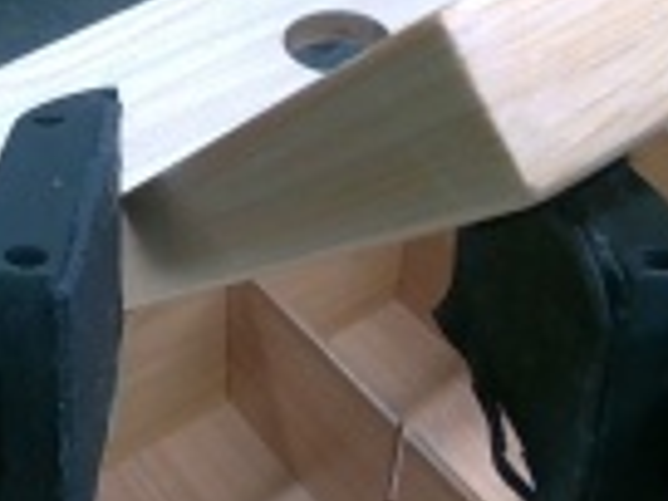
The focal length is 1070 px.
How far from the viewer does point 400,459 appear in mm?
263

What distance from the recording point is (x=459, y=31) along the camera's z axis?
69 millimetres

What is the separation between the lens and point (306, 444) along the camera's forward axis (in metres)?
0.31

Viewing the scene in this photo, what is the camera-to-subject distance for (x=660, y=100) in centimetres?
7.5

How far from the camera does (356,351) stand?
1.173ft

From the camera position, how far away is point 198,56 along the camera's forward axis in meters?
0.47

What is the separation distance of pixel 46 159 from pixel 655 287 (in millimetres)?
50

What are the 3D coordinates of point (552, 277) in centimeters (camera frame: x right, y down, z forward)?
(1.7, 0.2, 8.8)

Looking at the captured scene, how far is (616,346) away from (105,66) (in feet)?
1.36

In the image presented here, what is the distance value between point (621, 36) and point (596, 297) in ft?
0.06

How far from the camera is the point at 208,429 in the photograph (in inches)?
13.15

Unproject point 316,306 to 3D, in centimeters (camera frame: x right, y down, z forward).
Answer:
(-0.7, 1.7, 34.6)

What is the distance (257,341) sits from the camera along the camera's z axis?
1.001ft

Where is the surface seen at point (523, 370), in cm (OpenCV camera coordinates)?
(1.6, 1.0, 9.6)

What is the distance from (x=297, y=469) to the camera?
0.32 m
